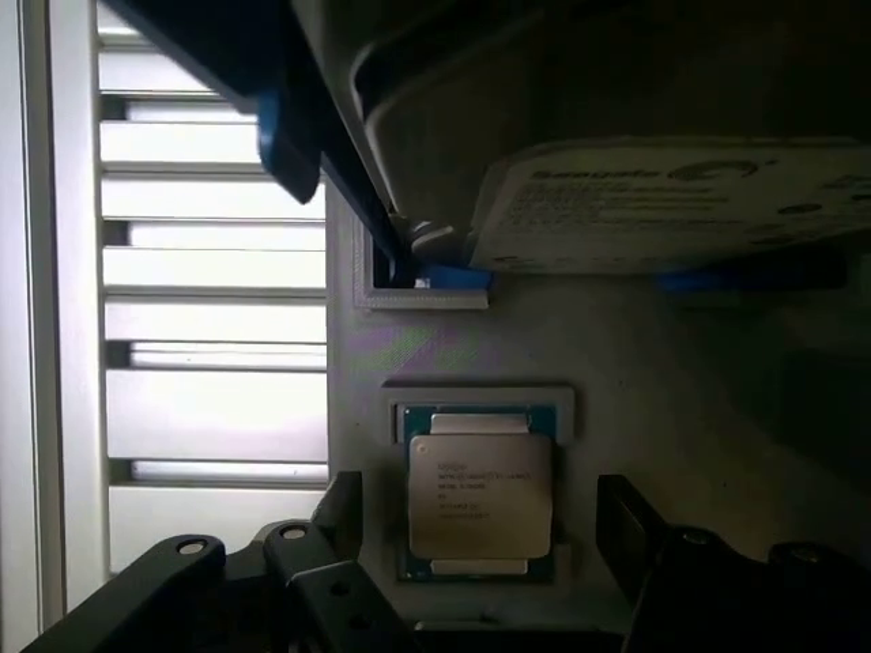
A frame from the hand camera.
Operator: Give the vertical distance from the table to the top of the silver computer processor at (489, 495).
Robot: 17 millimetres
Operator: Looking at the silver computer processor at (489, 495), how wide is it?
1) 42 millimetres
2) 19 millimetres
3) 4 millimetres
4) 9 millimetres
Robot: 1) 42 millimetres
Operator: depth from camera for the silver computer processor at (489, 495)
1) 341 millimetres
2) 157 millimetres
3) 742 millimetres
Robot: 2) 157 millimetres
